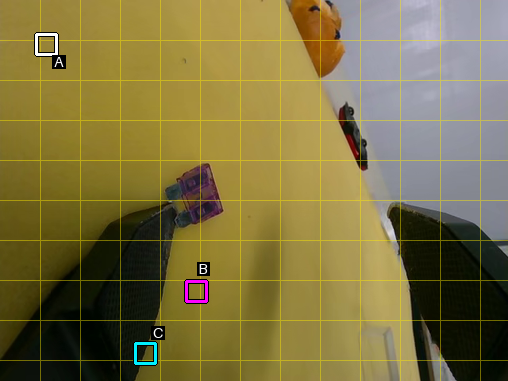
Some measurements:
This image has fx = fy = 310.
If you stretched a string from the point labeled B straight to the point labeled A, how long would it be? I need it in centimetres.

7.9

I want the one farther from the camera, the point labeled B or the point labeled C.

point labeled B

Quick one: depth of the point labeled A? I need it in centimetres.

7.5

